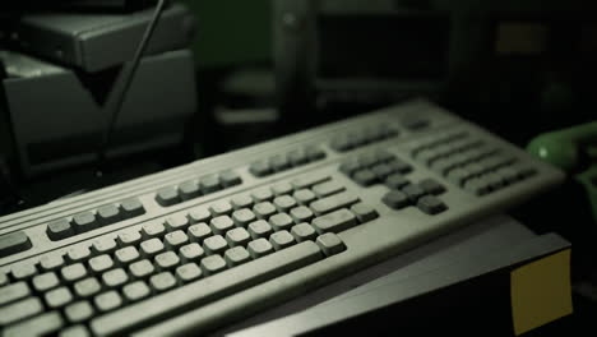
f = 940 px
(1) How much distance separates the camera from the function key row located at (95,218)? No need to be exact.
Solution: It's roughly 64 centimeters from the lens.
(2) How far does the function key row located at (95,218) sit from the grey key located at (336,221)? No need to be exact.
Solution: 17 centimeters or so.
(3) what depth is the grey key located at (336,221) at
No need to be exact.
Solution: It's roughly 66 centimeters from the lens.
